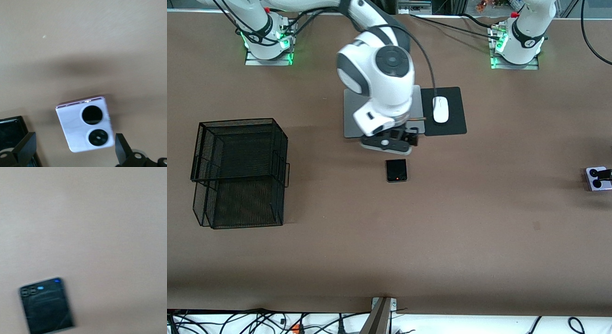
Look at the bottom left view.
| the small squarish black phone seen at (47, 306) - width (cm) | 7.2 |
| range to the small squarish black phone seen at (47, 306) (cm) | 35.6 |
